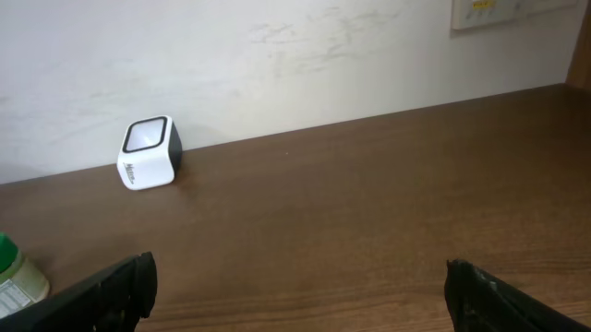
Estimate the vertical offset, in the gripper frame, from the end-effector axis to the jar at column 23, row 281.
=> 6.7 in down
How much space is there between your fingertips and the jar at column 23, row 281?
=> 14.4 in
